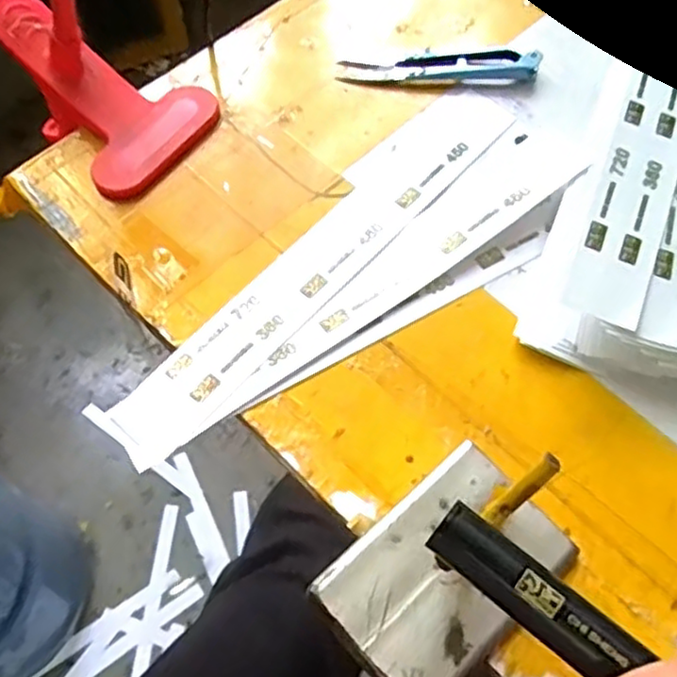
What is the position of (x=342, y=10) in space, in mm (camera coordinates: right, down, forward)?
(2, -181, 372)

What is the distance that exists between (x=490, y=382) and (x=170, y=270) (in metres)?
0.15

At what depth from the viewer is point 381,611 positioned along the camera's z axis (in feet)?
0.77

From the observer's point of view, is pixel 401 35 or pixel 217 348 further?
pixel 401 35

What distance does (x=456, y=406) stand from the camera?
27.4cm

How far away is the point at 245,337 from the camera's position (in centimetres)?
28.4

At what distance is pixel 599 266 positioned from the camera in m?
0.27

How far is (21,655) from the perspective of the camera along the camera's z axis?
84.0cm

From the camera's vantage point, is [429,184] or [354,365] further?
[429,184]

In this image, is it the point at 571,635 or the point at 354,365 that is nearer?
the point at 571,635

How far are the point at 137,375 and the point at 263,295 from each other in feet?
2.63

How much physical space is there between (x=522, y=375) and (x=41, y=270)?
1021 mm

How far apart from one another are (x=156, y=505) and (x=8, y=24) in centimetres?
75.6

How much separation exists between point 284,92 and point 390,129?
58 mm

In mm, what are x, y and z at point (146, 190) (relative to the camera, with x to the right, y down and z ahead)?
(-90, -69, 317)

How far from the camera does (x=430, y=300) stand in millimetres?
294

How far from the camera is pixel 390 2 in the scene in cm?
37.8

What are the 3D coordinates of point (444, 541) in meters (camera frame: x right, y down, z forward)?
(0.030, 0.057, 0.191)

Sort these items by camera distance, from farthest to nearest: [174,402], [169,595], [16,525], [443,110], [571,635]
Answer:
[169,595], [16,525], [443,110], [174,402], [571,635]

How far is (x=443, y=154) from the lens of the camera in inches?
12.97

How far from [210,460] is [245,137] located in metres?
0.73

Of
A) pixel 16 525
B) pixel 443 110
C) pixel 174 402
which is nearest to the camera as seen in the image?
pixel 174 402

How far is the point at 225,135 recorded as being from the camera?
1.091 feet
